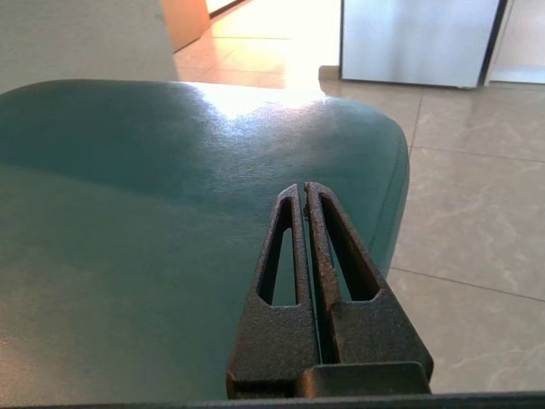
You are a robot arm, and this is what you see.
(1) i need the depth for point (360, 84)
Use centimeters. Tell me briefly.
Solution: Point (360, 84) is at a depth of 177.4 cm.
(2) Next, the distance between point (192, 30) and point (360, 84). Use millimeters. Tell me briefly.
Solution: Point (192, 30) and point (360, 84) are 1422 mm apart.
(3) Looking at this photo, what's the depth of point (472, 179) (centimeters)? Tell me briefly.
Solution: Looking through the camera, point (472, 179) is about 115.2 cm away.
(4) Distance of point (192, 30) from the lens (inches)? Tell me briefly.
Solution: Point (192, 30) has a depth from the camera of 101.2 in.
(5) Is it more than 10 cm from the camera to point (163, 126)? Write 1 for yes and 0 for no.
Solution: 1
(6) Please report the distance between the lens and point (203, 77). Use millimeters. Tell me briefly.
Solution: The camera is separated from point (203, 77) by 2039 mm.
